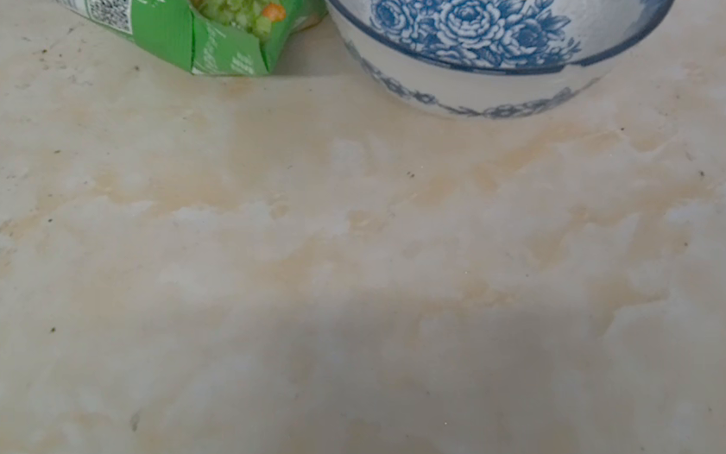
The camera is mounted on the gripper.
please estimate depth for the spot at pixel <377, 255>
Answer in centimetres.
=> 18.7 centimetres
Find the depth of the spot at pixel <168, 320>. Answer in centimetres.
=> 17.7 centimetres
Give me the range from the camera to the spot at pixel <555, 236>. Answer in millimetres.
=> 191 millimetres
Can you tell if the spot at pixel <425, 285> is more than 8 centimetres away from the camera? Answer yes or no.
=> yes
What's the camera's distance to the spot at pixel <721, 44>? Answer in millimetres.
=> 231 millimetres
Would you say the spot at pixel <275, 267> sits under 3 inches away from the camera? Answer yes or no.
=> no
